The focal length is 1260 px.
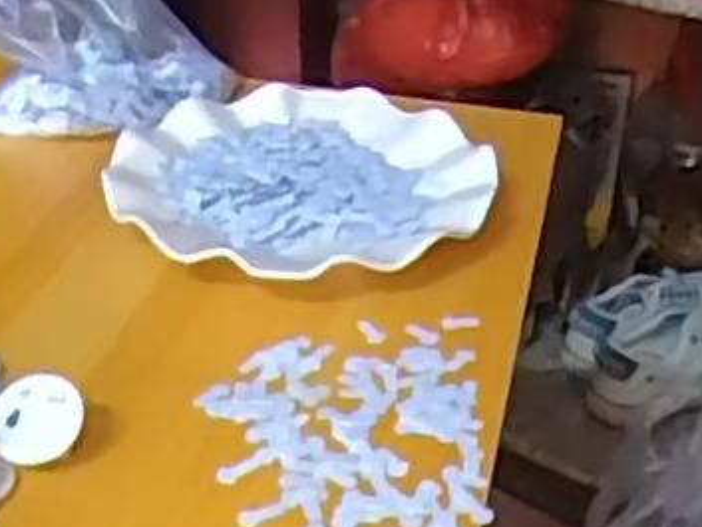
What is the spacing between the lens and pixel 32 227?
59.3 centimetres

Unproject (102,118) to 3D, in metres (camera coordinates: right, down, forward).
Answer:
(-0.132, -0.078, 0.685)

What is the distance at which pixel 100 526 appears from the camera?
17.19 inches

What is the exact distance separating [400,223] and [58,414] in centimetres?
20.6

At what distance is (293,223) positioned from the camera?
0.593m

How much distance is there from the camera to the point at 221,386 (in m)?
0.497

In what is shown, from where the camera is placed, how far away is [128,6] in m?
0.702

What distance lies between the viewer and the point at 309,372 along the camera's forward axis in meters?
0.506

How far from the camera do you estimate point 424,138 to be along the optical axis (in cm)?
65.8

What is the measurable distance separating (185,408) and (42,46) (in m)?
0.275

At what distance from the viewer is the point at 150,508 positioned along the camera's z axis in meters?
0.442

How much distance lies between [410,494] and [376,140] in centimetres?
27.1

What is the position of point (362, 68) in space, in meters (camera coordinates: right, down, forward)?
(0.013, -0.185, 1.194)

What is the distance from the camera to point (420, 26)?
1.157 meters

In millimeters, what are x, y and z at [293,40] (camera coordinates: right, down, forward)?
(-62, -248, 1399)
